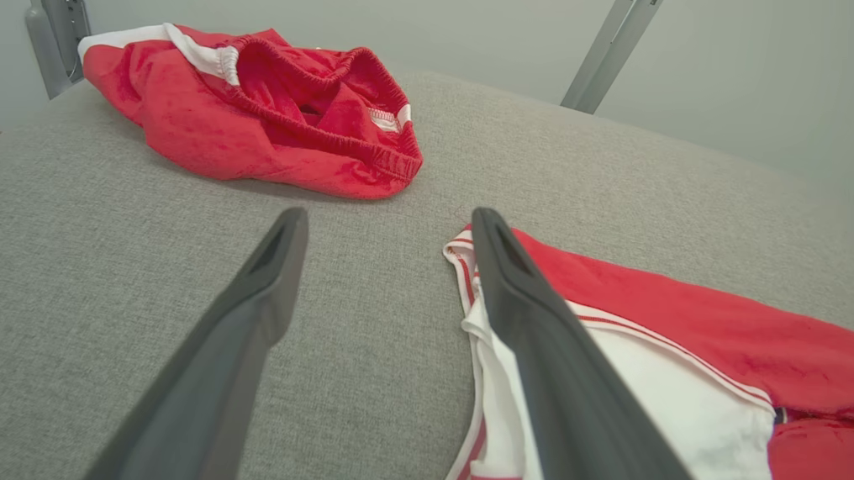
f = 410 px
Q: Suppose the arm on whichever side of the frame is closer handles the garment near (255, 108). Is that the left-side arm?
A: yes
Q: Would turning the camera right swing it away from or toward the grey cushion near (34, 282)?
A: away from
